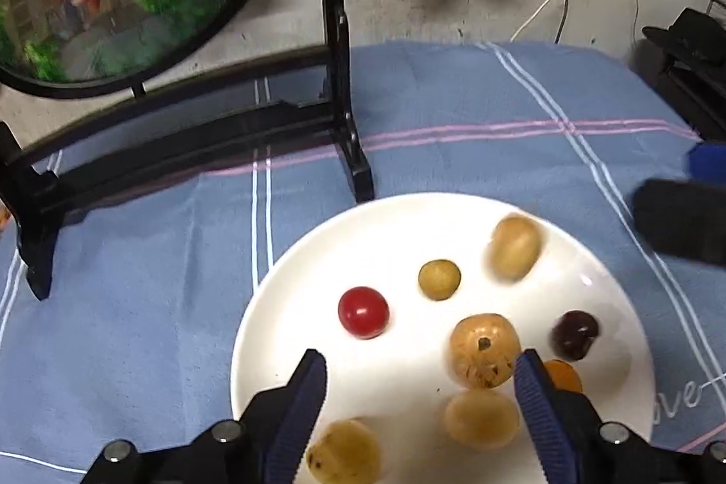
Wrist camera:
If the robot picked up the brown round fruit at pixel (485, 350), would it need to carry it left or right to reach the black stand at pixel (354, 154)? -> left
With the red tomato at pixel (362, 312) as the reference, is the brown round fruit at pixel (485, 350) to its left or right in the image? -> right
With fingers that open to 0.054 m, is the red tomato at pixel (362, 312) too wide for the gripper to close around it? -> no
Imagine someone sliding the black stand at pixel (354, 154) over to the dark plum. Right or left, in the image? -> right
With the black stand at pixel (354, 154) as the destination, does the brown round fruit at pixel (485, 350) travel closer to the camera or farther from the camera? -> farther
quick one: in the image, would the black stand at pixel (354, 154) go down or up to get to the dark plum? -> down
